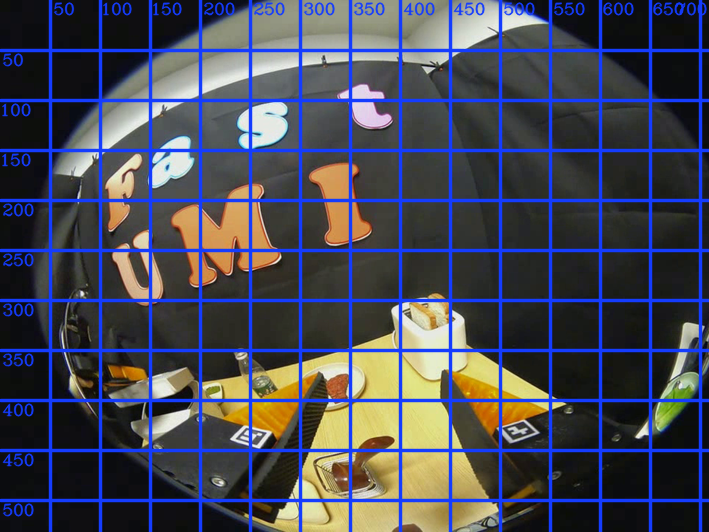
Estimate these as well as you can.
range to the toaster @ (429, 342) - 17 inches.
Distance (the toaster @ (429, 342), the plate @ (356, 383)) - 10 inches.
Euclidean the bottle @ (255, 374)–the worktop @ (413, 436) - 15 inches.
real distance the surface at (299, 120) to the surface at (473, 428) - 37 inches.
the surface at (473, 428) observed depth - 3 inches.
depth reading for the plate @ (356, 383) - 22 inches.
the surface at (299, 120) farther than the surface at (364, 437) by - 12 inches.
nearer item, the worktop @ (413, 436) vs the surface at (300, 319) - The worktop @ (413, 436).
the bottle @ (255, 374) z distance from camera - 18 inches.
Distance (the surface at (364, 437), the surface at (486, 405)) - 17 inches.
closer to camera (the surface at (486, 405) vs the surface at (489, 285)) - The surface at (486, 405).
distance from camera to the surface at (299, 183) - 28 inches.
